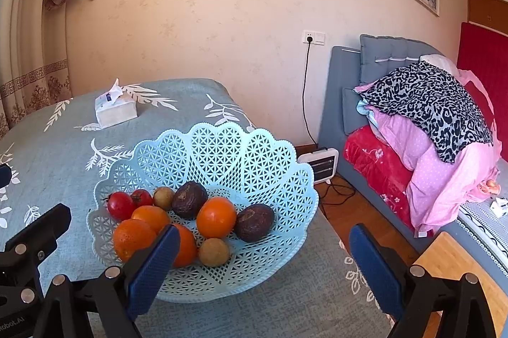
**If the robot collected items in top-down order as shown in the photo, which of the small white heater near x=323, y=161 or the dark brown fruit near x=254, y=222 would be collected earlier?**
The small white heater

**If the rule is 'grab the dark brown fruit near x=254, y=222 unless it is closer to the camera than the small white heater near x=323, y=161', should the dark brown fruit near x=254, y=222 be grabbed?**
No

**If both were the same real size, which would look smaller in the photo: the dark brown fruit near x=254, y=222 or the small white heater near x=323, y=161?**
The small white heater

